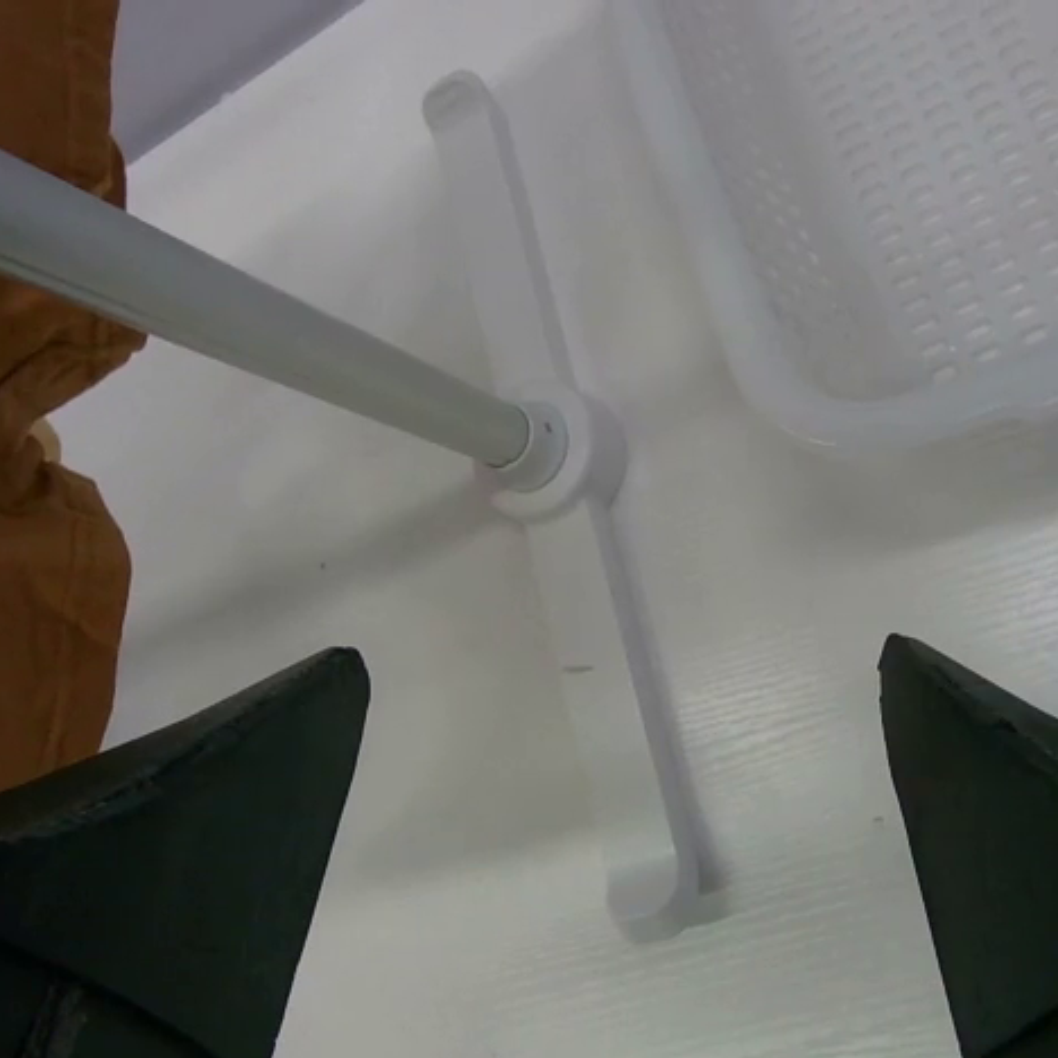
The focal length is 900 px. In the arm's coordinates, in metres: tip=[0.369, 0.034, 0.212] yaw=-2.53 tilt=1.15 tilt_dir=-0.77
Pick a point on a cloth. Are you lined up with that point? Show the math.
Cloth: at (25, 559)
Going straight down, the gripper lands at: (846, 716)
Offset right in the picture ≈ -0.198 m
Offset up in the picture ≈ 0.043 m
Picture right, in the arm's axes = (cos(yaw), sin(yaw)) = (cos(-2.53), sin(-2.53)) = (-0.819, -0.574)
Picture up, in the arm's axes = (-sin(yaw), cos(yaw)) = (0.574, -0.819)
Move = offset right × picture right + offset up × picture up = -0.198 × (-0.819, -0.574) + 0.043 × (0.574, -0.819) = (0.187, 0.078) m
Target = tip + move = (0.369, 0.034) + (0.187, 0.078) = (0.556, 0.112) m
Length of the move = √(0.187² + 0.078²) = 0.203 m
Lined up (within 0.02 m)? 0.203 ≥ 0.02, so no
